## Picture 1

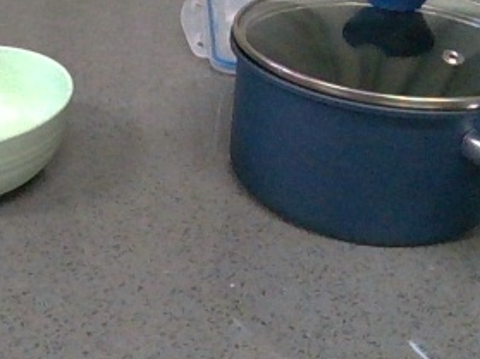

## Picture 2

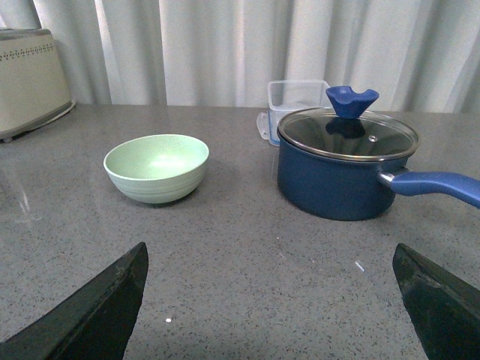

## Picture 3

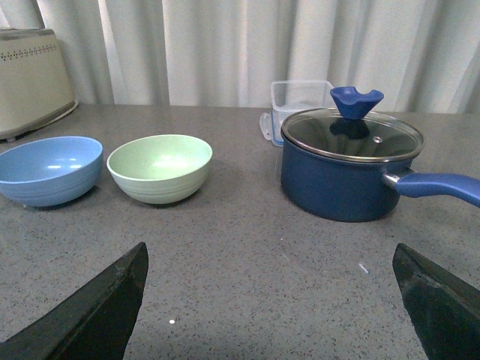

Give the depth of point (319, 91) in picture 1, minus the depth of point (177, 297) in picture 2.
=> 6.3 centimetres.
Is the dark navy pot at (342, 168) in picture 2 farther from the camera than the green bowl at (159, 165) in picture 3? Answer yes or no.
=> No.
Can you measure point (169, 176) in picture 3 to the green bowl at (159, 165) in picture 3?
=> 2.2 centimetres.
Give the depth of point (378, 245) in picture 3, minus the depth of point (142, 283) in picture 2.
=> 23.1 centimetres.
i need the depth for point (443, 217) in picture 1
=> 36.7 centimetres.
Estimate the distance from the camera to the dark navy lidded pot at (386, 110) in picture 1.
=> 32.2 centimetres.
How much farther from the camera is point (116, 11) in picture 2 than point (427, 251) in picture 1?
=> 28.5 centimetres.
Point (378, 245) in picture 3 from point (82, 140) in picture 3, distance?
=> 42.3 centimetres.
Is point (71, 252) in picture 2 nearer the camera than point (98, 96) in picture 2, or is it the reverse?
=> Point (71, 252) in picture 2.
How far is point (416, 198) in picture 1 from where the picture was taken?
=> 35.4 centimetres.
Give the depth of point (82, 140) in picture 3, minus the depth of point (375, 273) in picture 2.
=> 14.7 centimetres.
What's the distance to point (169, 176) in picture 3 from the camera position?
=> 44.6 centimetres.
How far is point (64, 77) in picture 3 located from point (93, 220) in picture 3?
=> 51.3 centimetres.
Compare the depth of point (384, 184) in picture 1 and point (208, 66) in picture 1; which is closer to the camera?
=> Point (384, 184) in picture 1.
